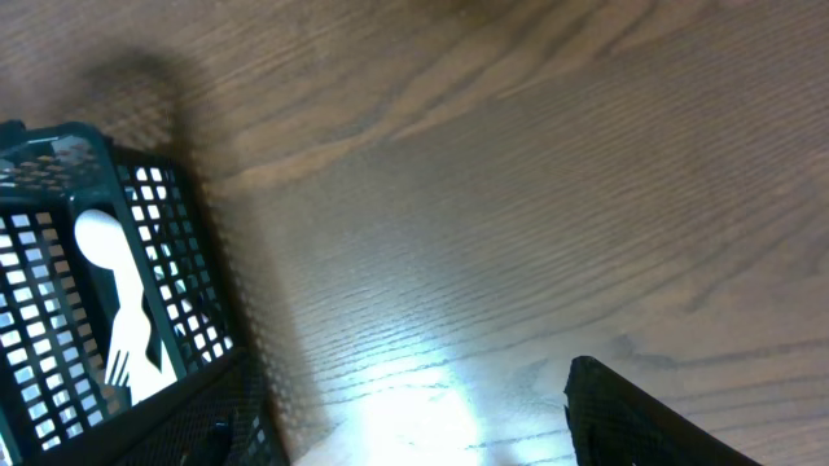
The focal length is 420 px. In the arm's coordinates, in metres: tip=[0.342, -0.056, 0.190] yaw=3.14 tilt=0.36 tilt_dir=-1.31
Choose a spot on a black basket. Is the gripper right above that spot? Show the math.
Black basket: pixel (70, 174)
Going straight down, the gripper lands at: (440, 256)
Offset right in the picture ≈ -0.244 m
Offset up in the picture ≈ 0.057 m
Picture right, in the arm's axes = (cos(yaw), sin(yaw)) = (cos(3.14), sin(3.14)) = (-1.000, 0.002)
Picture up, in the arm's axes = (-sin(yaw), cos(yaw)) = (-0.002, -1.000)
Move = offset right × picture right + offset up × picture up = -0.244 × (-1.000, 0.002) + 0.057 × (-0.002, -1.000) = (0.244, -0.057) m
New position = tip + move = (0.342, -0.056) + (0.244, -0.057) = (0.586, -0.113) m
Distance to move = √(0.244² + (-0.057)²) = 0.251 m
Lined up (within 0.02 m)? 0.251 ≥ 0.02, so no
